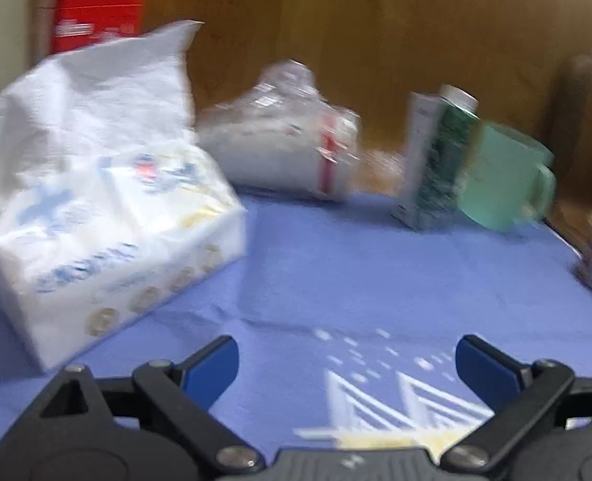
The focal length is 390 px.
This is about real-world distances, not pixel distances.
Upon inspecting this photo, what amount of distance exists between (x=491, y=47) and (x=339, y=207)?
0.28 m

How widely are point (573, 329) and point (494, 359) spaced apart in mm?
178

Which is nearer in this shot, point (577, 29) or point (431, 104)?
point (431, 104)

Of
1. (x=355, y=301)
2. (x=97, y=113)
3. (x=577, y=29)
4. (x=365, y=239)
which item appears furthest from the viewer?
(x=577, y=29)

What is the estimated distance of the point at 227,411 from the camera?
15.5 centimetres

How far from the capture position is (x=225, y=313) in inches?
8.34

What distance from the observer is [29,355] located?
0.16 m

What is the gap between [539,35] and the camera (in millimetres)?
367

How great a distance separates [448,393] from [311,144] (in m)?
0.25

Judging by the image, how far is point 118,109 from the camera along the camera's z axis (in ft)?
0.63

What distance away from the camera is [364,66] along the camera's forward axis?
16.30 inches

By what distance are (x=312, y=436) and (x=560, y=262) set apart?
0.989 feet

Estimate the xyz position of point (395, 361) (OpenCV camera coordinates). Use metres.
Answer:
(0.051, 0.063, 0.192)

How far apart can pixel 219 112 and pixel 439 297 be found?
0.26 meters

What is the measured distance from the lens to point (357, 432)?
151mm

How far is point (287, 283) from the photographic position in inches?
9.66

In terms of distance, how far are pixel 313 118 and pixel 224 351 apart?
0.916 ft

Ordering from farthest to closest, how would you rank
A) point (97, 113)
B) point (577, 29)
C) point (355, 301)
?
point (577, 29)
point (355, 301)
point (97, 113)

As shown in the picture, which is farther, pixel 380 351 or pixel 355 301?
pixel 355 301

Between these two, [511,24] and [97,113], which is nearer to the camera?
[97,113]

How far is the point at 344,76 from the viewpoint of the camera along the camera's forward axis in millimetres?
422

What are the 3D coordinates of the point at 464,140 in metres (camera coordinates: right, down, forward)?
(0.148, -0.091, 0.316)

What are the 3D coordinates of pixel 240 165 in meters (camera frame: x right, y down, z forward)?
(-0.052, -0.070, 0.358)
